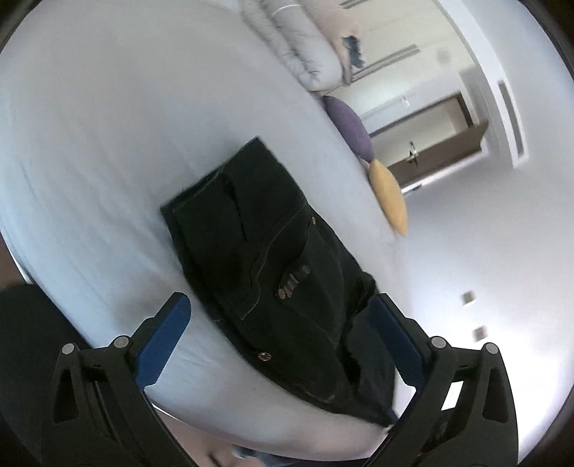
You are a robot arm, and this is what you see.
Question: farther from camera: point <177, 147> than point <155, 162>?
Answer: yes

Question: Find the distance between point <133, 204> and the camera. A rough figure will do.
Answer: 147 mm

Question: Depth check: which is nearer the camera, point <113, 297> or point <273, 265>?
Answer: point <113, 297>

Question: Guess how far point <173, 261> is from the lens. A rough figure will do.
Answer: 163 mm

Question: distance from point <113, 297> to point <155, 162>? A rough figure will do.
Answer: 128 mm

